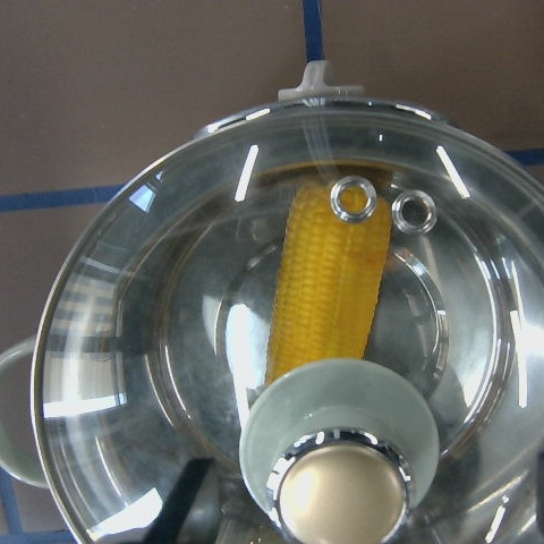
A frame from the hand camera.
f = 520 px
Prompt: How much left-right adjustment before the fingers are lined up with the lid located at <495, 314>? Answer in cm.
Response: right: 7.3 centimetres

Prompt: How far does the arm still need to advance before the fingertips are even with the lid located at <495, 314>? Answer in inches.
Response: 4.6 inches

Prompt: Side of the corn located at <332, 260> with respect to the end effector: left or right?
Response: left

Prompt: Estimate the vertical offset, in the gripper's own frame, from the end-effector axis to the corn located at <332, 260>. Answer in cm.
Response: up: 5.7 centimetres

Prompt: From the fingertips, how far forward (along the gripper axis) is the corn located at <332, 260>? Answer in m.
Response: 0.085 metres

